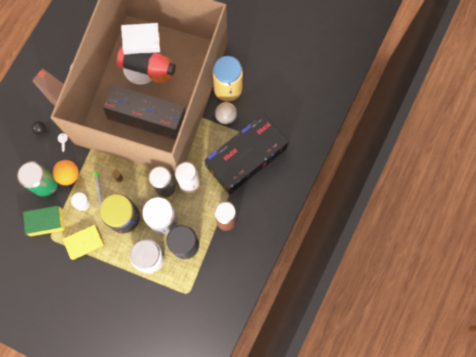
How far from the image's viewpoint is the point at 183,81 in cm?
165.4

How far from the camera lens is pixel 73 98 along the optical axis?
1.492 metres

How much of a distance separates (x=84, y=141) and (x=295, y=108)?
22.34 inches

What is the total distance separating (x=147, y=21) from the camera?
169.1 cm

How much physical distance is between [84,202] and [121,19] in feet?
1.709

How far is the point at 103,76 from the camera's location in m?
1.656

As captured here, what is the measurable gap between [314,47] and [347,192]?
467mm

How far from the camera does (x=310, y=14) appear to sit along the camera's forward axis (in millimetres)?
1707

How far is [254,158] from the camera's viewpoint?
1.536 m

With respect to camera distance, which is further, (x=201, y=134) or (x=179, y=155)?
(x=201, y=134)

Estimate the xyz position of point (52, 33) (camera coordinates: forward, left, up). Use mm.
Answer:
(1690, 520, 405)

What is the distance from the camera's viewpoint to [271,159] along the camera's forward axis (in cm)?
158.5

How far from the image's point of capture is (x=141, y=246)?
146.1cm

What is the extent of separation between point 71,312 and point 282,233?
575mm

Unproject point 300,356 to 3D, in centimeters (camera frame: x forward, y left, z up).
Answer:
(235.4, -24.5, -69.5)

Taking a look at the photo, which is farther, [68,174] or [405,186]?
[405,186]

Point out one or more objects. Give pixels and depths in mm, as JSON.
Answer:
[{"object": "jar", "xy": [120, 213], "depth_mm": 1459}, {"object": "can", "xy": [36, 178], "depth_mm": 1472}]

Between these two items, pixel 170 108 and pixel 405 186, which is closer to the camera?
pixel 170 108
